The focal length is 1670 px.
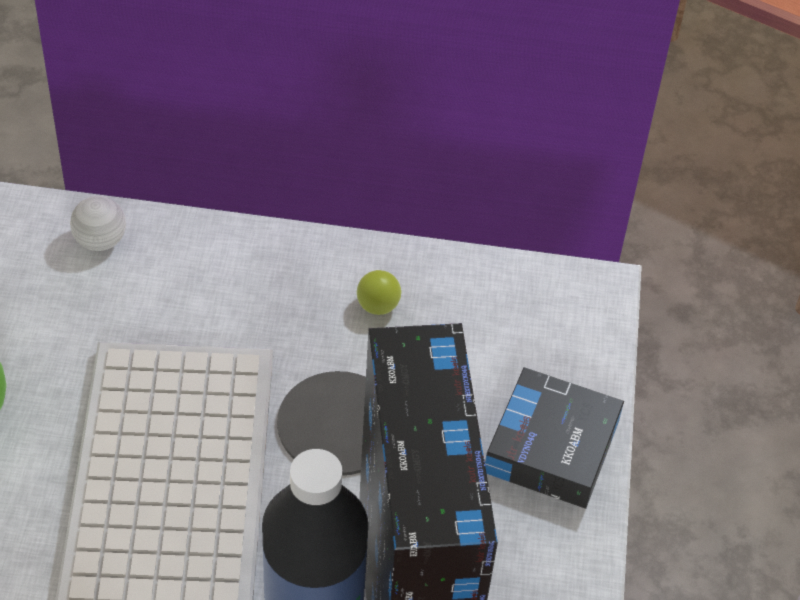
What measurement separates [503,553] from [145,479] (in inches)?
10.01

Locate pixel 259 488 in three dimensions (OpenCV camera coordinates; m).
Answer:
(-0.098, 0.132, 1.168)

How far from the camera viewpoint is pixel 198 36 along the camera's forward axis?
1.514 m

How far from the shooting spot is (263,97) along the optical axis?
5.129 ft

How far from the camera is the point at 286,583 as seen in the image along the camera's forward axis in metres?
1.009

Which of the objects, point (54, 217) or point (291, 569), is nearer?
point (291, 569)

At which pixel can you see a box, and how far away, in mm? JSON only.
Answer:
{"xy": [553, 437], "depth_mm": 1189}

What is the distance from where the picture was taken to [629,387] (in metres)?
1.254

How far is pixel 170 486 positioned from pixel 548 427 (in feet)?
0.886

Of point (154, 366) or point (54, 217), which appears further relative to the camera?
point (54, 217)

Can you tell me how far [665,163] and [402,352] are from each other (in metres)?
1.439

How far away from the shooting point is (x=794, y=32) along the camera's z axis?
1.883 m

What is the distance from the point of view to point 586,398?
1212mm

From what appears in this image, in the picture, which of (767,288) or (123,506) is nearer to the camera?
(123,506)

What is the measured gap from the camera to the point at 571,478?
116.8cm

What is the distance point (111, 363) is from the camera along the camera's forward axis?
4.018ft

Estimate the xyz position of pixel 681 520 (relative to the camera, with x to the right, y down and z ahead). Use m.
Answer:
(0.335, 0.262, 1.991)

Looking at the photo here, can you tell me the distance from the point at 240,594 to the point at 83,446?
0.164 m
